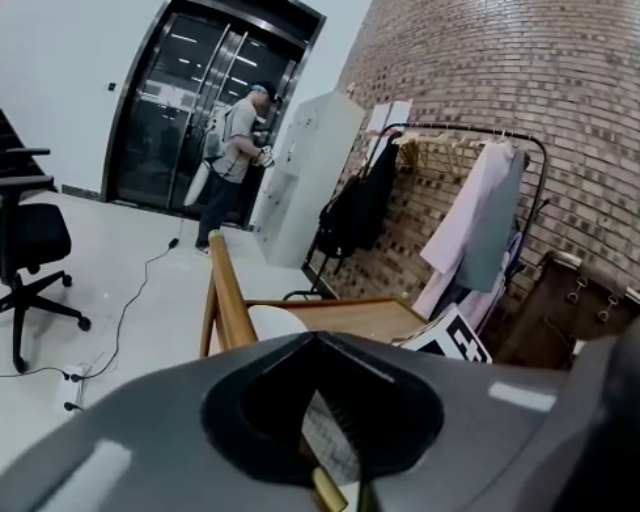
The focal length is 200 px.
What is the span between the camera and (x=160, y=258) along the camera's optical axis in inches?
53.89

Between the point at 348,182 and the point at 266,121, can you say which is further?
the point at 266,121

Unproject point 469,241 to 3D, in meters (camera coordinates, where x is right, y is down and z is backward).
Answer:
(0.492, -0.040, -0.569)

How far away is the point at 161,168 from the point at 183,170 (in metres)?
0.292

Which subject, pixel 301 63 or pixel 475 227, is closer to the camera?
pixel 475 227

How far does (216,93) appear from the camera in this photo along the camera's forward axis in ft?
5.905

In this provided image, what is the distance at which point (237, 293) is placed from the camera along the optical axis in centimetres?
22.0

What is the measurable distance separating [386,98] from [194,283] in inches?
91.19

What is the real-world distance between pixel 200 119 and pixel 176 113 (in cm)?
32.6

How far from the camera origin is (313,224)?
6.632 ft

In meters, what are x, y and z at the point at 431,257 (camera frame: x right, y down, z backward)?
(0.409, 0.009, -0.679)

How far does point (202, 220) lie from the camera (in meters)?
1.581

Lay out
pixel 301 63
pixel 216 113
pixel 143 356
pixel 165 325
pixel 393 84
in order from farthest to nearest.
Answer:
pixel 301 63 → pixel 393 84 → pixel 216 113 → pixel 165 325 → pixel 143 356

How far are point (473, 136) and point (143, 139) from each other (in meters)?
3.203

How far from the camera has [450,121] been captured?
1.031m

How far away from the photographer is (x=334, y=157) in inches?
70.22

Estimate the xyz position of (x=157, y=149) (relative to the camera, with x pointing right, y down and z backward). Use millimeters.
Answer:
(-1994, -1278, -1787)

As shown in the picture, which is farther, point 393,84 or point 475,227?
point 393,84

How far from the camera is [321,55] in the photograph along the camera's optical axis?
76.72 inches

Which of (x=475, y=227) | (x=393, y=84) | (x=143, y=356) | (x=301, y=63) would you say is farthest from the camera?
(x=301, y=63)

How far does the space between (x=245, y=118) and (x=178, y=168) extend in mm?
1489

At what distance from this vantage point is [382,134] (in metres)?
1.266

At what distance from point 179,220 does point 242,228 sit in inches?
33.61
